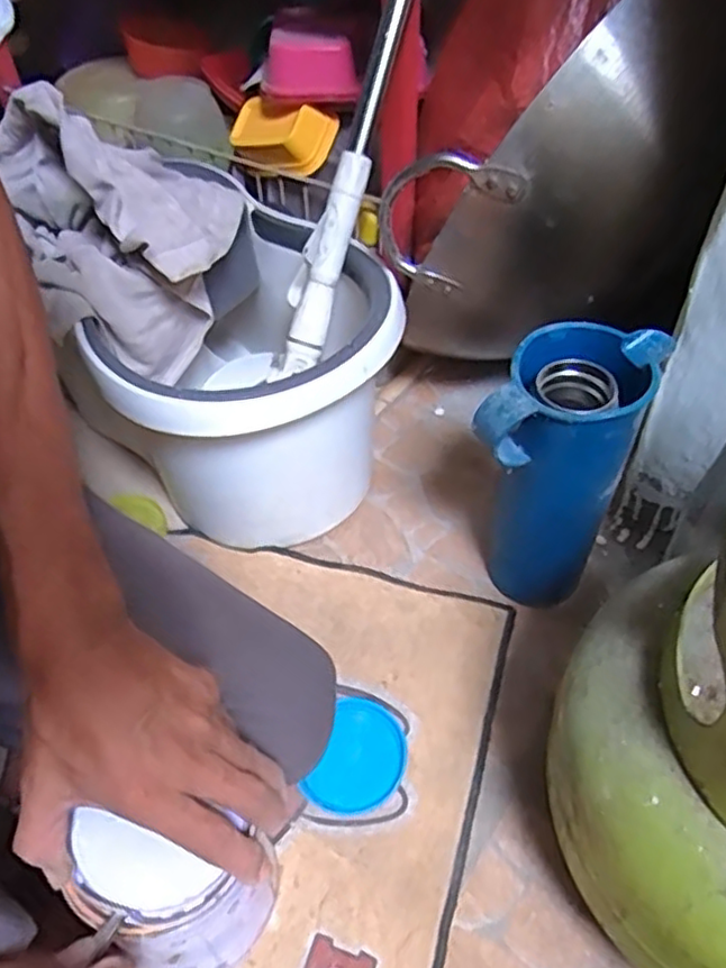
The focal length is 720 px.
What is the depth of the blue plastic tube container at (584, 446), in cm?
54.0
